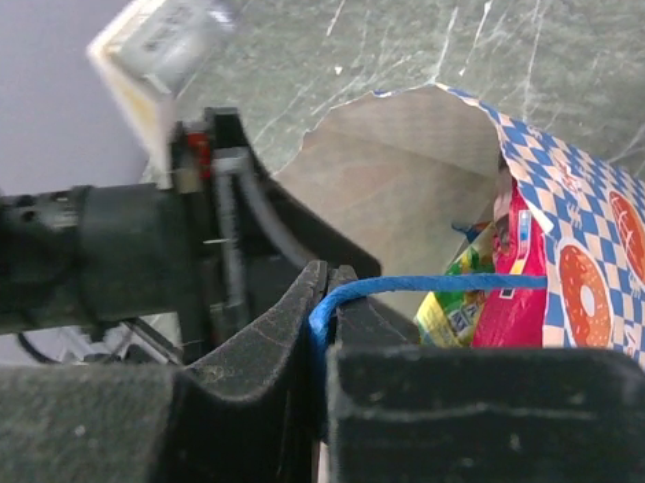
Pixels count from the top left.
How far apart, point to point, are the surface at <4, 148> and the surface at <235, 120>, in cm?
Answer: 66.7 centimetres
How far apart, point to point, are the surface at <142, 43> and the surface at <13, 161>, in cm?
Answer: 73.1 centimetres
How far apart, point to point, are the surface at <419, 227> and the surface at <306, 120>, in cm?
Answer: 31.2 centimetres
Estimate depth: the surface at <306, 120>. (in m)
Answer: 0.719 metres
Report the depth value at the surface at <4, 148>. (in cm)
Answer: 78.2 centimetres
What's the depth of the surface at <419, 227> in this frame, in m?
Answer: 0.468 metres
